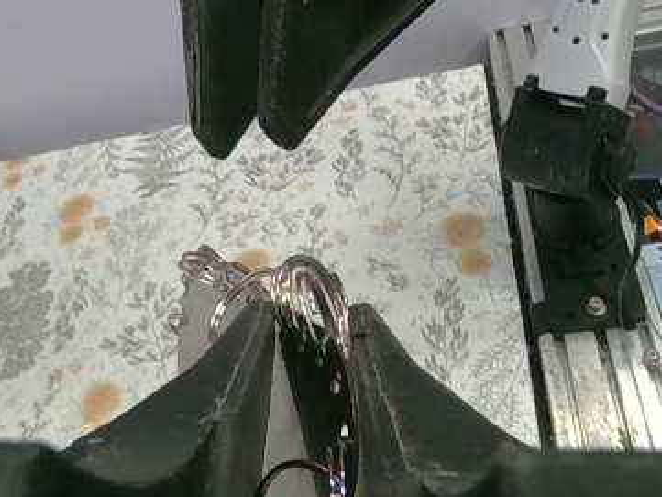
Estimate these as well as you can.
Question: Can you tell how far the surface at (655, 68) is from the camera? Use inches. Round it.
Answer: 29 inches.

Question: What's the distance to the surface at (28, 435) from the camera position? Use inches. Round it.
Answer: 25 inches.

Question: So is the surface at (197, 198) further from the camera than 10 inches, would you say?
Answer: Yep.

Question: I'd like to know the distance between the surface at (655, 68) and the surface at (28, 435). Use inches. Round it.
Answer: 28 inches.

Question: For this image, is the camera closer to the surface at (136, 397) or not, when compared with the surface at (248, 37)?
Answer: Nope.

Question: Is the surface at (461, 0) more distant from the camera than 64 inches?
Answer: Nope.

